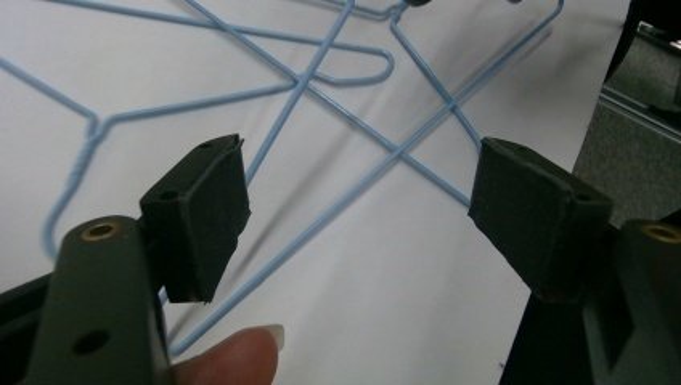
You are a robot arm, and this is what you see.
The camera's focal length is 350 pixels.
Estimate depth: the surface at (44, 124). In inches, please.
Roughly 9.1 inches from the viewpoint.

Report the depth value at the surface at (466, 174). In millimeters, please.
251 millimeters, roughly.

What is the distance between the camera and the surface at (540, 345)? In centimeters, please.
24.3 centimeters from the camera.

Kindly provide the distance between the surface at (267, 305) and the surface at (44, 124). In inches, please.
It's about 7.7 inches.

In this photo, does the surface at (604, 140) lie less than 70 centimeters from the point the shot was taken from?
No

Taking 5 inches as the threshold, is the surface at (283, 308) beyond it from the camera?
Yes

